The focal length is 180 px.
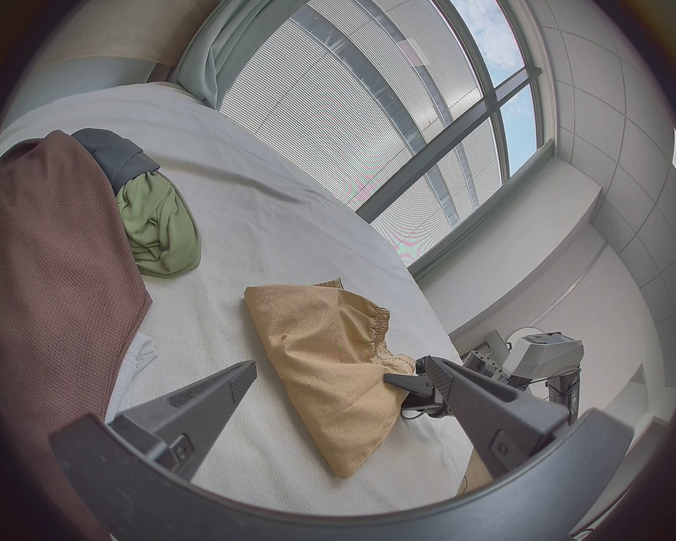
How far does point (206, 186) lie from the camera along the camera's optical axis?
0.268 metres

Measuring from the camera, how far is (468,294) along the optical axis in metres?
1.709

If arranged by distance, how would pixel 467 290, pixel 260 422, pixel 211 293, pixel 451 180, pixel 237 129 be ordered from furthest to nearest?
1. pixel 467 290
2. pixel 451 180
3. pixel 237 129
4. pixel 211 293
5. pixel 260 422

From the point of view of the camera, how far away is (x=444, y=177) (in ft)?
4.471

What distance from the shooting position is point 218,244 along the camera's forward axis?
8.92 inches

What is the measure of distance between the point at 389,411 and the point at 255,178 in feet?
1.742

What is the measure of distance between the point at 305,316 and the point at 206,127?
0.681m

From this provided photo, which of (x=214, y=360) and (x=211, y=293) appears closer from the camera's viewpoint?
(x=214, y=360)

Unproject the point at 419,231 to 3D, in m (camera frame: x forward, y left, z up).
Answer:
(1.745, -0.836, 0.405)

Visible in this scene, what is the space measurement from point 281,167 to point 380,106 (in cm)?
82.7

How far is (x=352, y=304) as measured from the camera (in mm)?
303

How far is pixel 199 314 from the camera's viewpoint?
0.513ft

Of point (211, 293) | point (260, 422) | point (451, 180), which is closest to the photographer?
point (260, 422)

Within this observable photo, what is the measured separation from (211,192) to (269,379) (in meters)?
0.316

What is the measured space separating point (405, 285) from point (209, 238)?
2.991 feet

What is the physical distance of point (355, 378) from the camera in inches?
7.37

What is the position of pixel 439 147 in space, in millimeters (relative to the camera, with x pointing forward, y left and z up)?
(1131, -791, 960)

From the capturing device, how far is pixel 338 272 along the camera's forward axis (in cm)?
44.5

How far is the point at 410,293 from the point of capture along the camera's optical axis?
894 mm

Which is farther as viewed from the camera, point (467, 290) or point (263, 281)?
point (467, 290)

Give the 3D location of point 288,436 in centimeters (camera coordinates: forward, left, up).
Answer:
(13.6, 4.8, -16.1)

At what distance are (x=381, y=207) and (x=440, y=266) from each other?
3.662 ft

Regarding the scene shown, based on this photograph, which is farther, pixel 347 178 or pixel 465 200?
pixel 465 200
